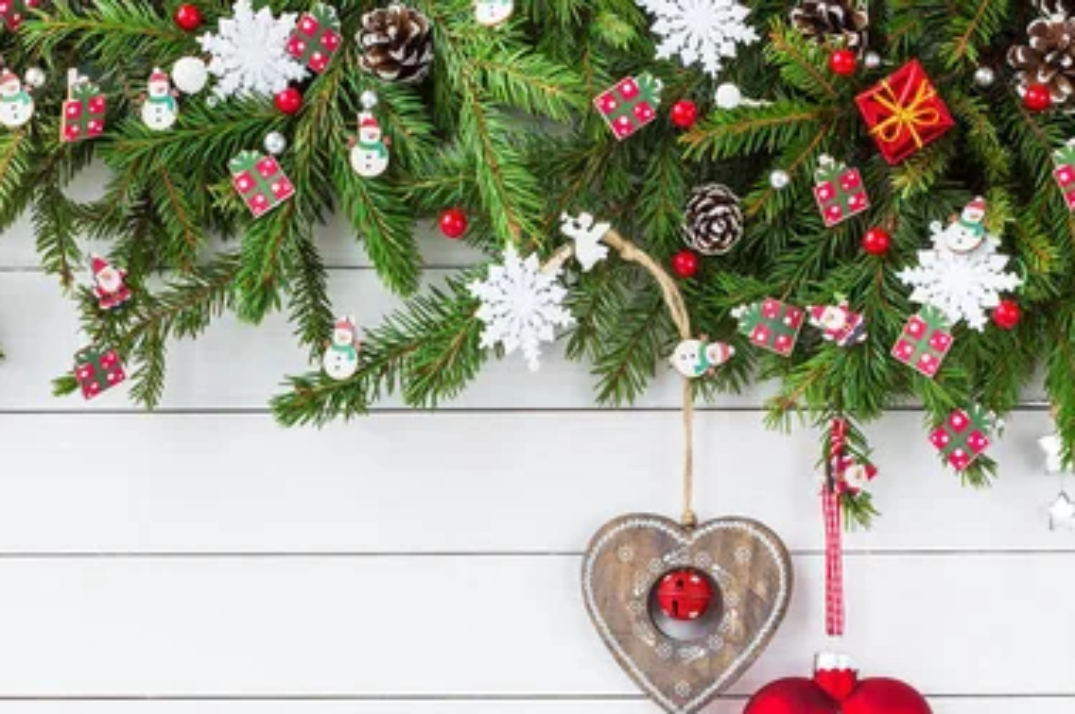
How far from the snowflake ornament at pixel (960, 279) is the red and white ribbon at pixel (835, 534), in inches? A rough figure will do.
5
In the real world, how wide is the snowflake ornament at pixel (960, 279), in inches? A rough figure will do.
2
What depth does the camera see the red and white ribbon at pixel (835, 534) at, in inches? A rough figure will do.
40
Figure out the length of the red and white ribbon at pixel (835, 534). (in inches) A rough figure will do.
4
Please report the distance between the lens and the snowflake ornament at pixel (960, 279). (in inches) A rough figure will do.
37
